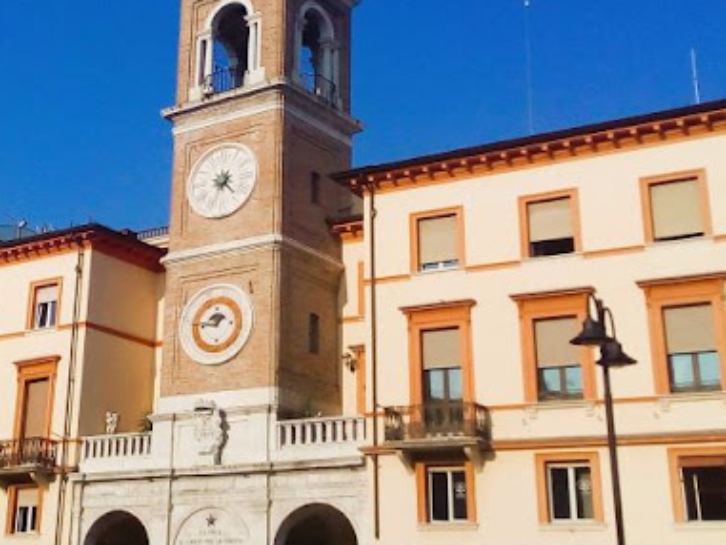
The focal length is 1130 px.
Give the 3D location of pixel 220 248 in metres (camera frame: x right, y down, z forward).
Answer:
(-4.53, -0.76, 35.66)

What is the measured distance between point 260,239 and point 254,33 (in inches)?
294

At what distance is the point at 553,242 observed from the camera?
97.9 feet

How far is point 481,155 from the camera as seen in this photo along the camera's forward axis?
30868mm

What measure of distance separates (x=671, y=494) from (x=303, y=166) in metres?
15.9

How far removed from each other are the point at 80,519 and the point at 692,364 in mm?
19153

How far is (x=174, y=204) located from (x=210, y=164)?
1887mm

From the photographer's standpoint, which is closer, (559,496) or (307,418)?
(559,496)

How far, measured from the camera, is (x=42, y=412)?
37.1 metres

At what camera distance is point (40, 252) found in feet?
128

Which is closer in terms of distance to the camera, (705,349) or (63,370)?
(705,349)

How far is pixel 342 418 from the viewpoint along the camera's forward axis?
3185cm

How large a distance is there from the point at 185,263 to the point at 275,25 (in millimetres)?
8365

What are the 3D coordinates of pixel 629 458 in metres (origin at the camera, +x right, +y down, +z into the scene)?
(6.38, 4.44, 27.36)

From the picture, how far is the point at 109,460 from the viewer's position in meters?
35.3

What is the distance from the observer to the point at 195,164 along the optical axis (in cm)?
3731

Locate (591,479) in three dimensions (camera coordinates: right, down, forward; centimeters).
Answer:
(554, 501, 2774)

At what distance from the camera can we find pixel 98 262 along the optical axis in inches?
1502

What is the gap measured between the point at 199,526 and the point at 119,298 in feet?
30.9

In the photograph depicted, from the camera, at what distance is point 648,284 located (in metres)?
28.1
